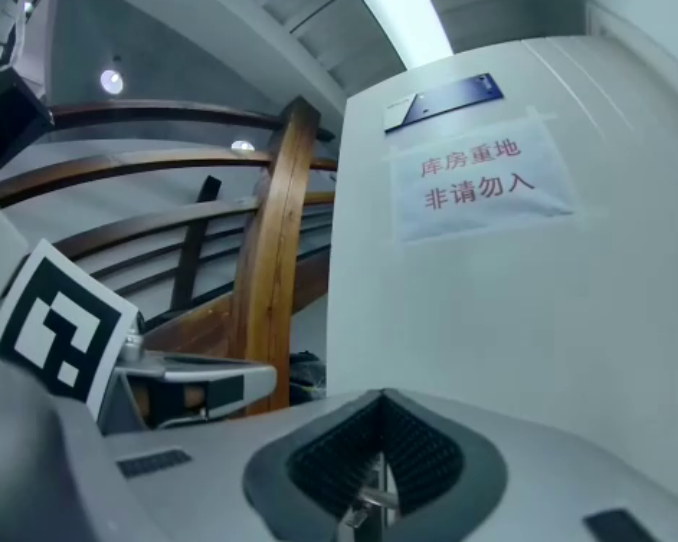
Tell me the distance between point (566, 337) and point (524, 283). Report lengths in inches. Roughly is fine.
4
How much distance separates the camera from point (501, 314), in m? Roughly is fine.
0.24
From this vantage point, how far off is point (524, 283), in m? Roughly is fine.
0.23
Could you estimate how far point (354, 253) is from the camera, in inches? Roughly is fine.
17
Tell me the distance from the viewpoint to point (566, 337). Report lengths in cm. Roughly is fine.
17
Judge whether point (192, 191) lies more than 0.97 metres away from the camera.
Yes.
